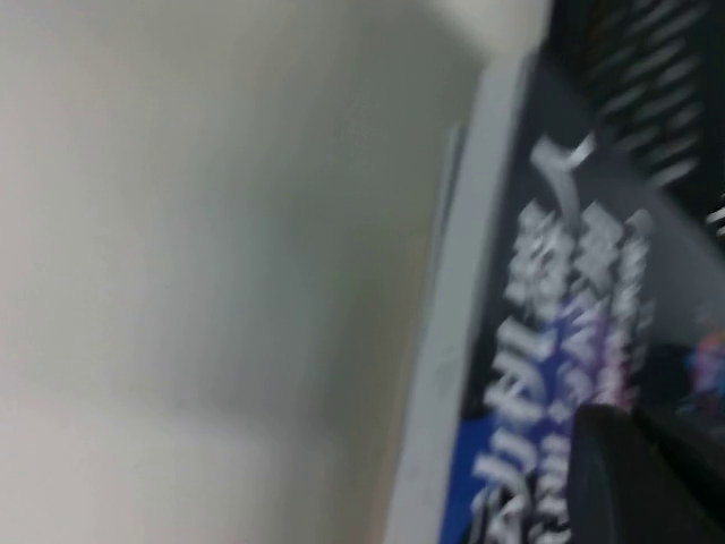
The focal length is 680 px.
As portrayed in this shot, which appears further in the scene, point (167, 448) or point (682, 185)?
point (682, 185)

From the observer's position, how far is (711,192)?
0.293m

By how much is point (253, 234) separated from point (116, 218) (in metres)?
0.049

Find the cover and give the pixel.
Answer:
(568, 295)

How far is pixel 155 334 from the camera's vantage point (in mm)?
212

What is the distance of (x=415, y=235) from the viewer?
299 millimetres

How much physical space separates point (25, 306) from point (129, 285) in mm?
30

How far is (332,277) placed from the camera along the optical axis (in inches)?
10.40

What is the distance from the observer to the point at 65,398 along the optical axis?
0.192 metres

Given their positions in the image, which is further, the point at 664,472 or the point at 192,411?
the point at 192,411

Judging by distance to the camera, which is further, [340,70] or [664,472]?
[340,70]

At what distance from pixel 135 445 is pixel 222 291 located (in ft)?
0.184

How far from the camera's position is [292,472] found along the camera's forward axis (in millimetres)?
247

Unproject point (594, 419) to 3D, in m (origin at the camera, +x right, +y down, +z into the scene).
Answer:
(0.036, 0.021, 0.104)

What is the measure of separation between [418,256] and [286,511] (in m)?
0.120

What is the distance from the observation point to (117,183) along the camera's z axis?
0.680 feet

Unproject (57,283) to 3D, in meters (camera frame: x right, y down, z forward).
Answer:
(-0.084, 0.001, 0.193)

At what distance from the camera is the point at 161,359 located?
0.698 feet
